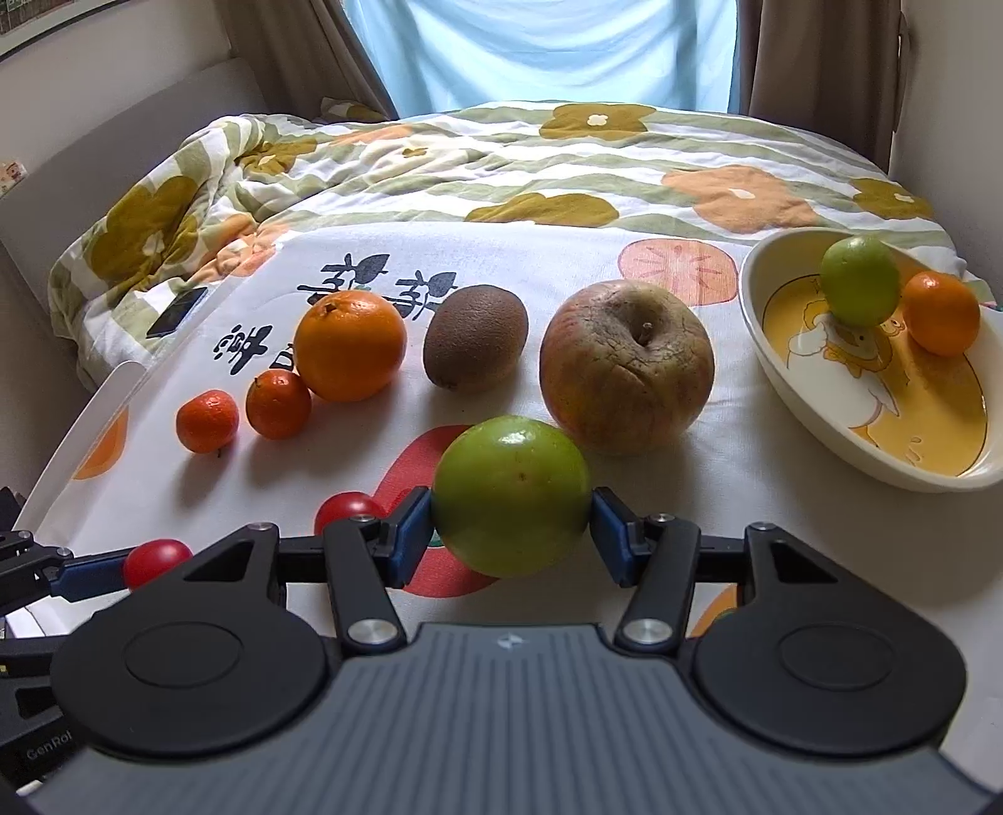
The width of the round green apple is 4.4 cm.
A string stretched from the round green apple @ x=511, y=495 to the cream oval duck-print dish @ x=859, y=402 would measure 19.0 cm.
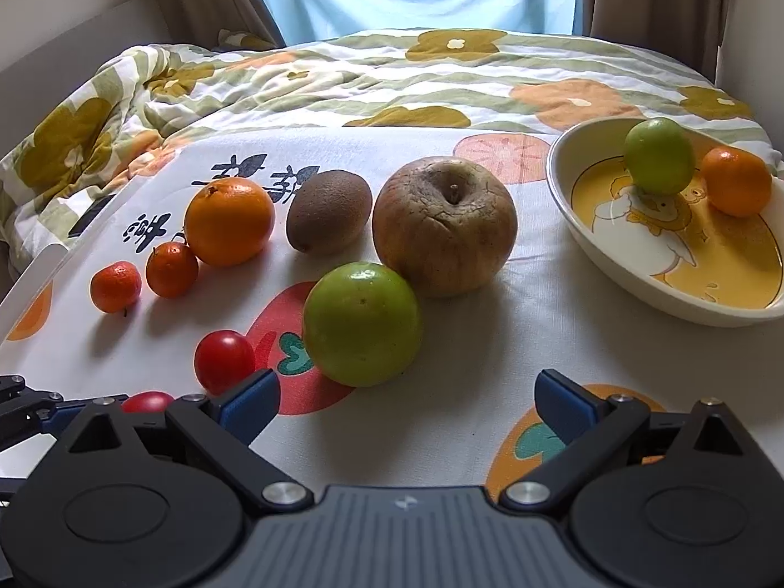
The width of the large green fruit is 5.2 cm.
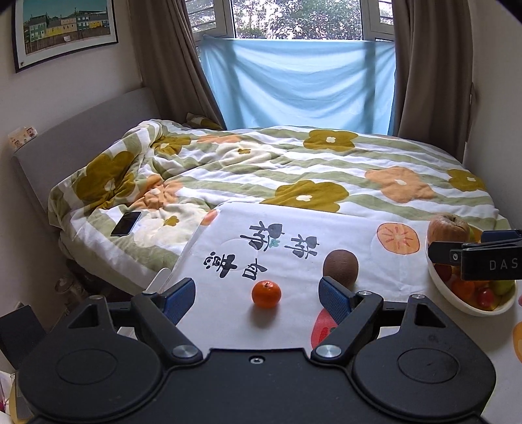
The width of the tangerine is 3.7 cm.
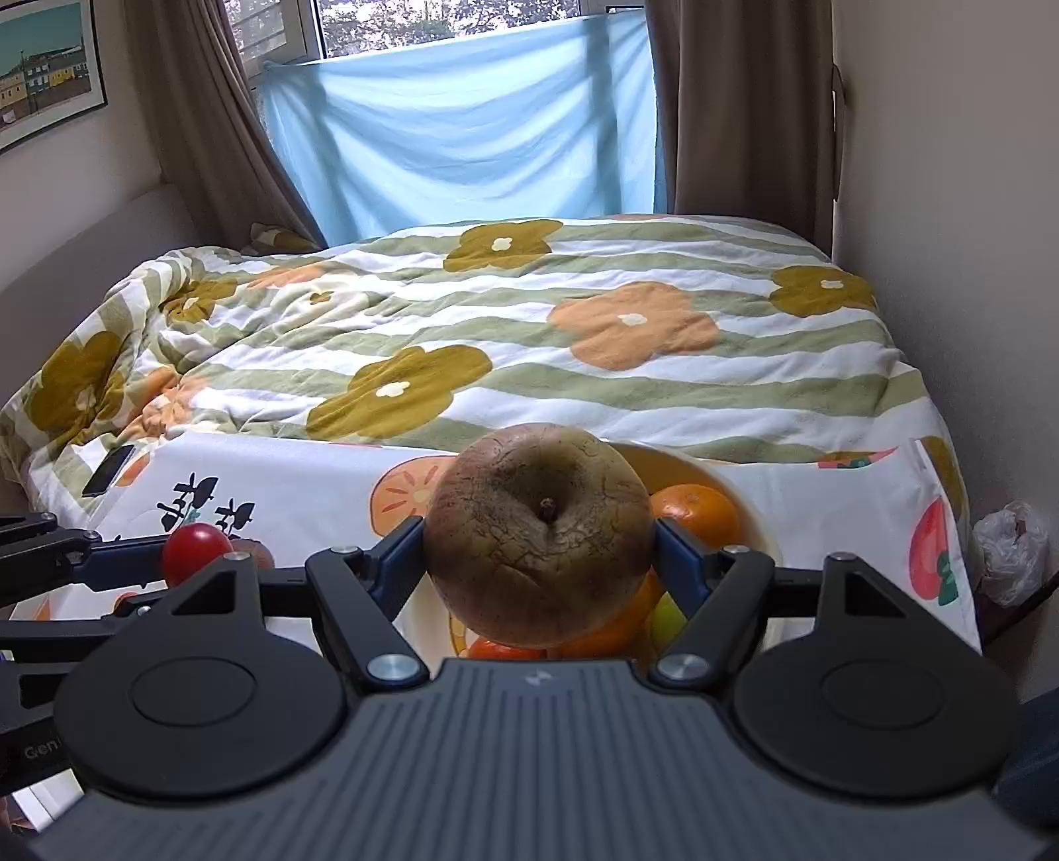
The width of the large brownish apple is 5.7 cm.
